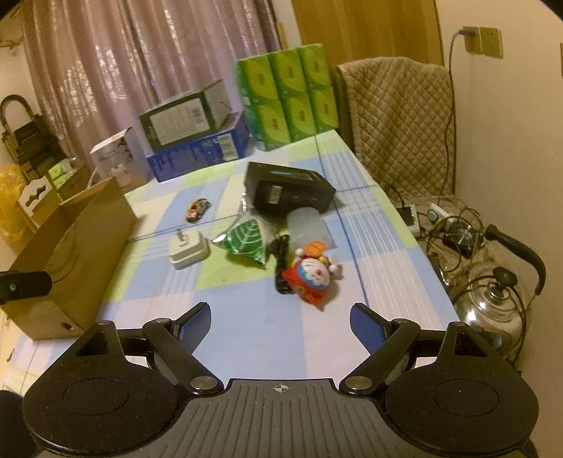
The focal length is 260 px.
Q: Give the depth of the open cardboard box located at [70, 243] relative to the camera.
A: About 0.33m.
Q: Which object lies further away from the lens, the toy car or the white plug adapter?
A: The toy car.
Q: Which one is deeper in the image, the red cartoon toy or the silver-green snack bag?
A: The silver-green snack bag.
